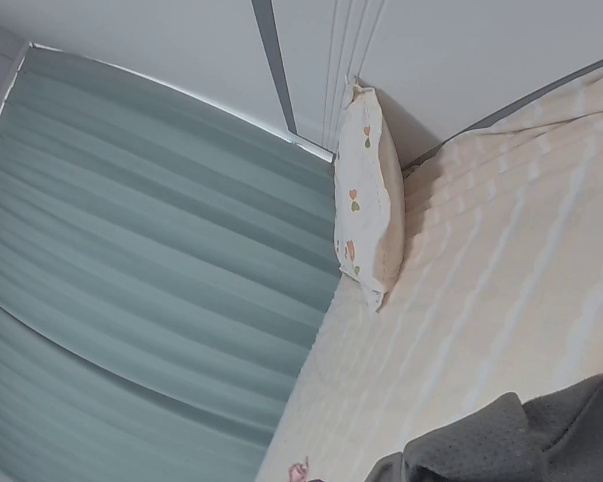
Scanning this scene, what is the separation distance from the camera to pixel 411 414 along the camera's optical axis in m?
0.29

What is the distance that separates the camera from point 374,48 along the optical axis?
444 mm

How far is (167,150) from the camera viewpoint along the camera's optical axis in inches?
62.83

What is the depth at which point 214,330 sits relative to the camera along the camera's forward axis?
5.212 feet

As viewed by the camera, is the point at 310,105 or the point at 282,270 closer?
the point at 310,105

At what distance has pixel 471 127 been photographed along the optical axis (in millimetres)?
463

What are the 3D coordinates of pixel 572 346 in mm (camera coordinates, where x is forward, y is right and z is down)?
(136, 176, 65)

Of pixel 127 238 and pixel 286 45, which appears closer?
pixel 286 45

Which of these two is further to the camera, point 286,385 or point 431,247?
point 286,385

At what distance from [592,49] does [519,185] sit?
0.17 m

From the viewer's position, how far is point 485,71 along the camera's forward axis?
1.097 feet

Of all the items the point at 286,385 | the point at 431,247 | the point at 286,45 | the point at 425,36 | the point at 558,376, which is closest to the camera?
the point at 558,376

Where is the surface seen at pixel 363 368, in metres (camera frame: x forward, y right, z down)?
(0.512, 0.106, 0.232)

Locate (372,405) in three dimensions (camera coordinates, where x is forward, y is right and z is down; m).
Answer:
(0.401, 0.096, 0.245)

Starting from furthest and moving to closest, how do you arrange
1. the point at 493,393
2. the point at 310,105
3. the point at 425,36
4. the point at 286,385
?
1. the point at 286,385
2. the point at 310,105
3. the point at 425,36
4. the point at 493,393

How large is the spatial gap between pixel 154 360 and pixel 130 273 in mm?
479

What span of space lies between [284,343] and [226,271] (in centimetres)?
46.9

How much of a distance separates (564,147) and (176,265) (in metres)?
1.66

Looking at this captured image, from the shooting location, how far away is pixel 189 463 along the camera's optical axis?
62.23 inches

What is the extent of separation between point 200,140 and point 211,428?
5.066 ft

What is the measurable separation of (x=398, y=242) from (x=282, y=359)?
1.20 meters

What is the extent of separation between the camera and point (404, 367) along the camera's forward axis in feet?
1.18

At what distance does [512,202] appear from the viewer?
295mm
